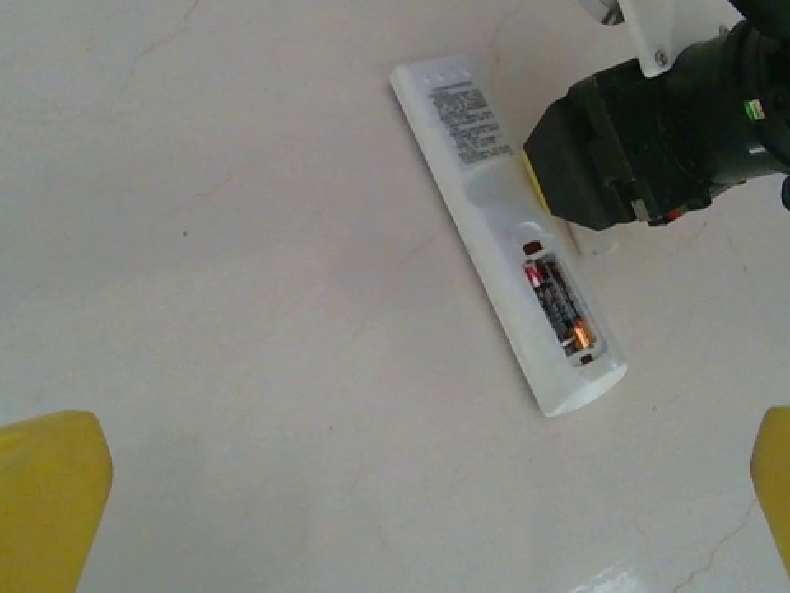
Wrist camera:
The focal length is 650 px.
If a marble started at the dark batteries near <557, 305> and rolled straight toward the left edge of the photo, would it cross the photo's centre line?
Yes
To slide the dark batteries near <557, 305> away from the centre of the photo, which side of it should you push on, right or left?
Left
